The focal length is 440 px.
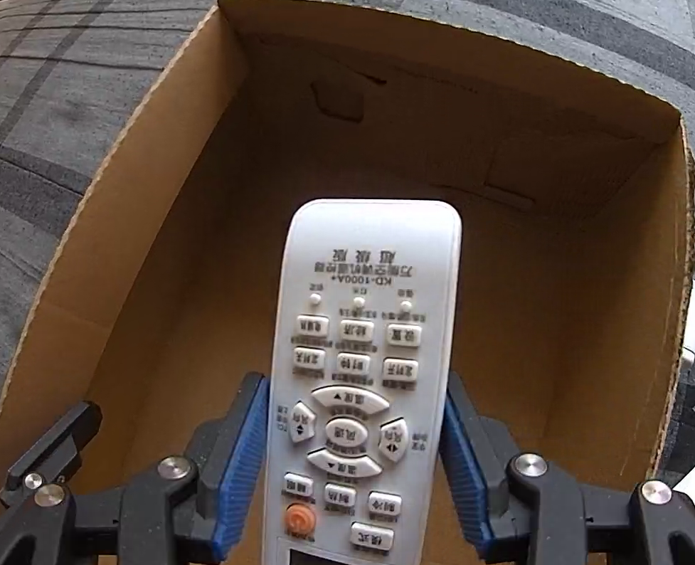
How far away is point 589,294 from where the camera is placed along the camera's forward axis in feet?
0.668

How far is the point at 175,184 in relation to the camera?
0.586 ft

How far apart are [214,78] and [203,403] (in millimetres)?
168

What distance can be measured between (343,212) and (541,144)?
125 mm

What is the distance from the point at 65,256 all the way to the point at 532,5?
376 mm

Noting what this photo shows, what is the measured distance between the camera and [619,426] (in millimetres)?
129

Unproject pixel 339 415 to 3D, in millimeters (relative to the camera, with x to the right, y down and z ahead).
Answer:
(-2, 35, 110)

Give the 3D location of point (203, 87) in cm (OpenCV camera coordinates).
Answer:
(-6.5, -8.8, 17.7)

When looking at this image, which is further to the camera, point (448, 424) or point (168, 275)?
point (168, 275)

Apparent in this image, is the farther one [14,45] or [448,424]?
[14,45]

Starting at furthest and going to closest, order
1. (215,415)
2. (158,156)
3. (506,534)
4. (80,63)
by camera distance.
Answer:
(80,63) → (215,415) → (158,156) → (506,534)

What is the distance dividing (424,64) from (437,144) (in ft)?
0.182

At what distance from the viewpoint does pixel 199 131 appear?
0.183m

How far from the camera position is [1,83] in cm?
34.1

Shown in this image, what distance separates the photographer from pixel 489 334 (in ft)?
0.735

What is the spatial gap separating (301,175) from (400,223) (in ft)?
0.522

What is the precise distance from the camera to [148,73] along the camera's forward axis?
1.020 ft

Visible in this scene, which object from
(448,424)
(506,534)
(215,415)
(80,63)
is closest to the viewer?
(506,534)

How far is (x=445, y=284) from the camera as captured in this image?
109 millimetres

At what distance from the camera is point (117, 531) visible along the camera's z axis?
0.215 feet

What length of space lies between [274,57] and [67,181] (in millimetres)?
207

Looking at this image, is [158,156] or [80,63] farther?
[80,63]

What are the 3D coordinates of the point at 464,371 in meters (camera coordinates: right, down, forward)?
(0.061, 0.046, 0.220)
